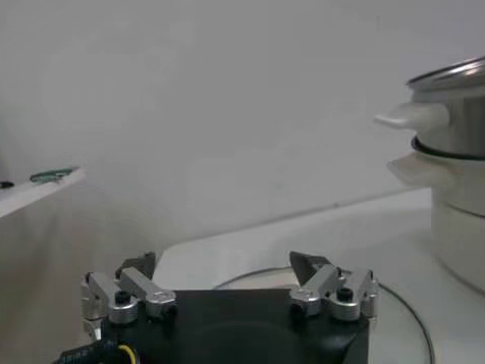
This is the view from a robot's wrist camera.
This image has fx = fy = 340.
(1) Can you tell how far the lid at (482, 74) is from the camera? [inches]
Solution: 10.6 inches
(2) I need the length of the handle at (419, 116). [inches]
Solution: 2.9 inches
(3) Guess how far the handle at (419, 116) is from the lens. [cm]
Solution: 31.9 centimeters
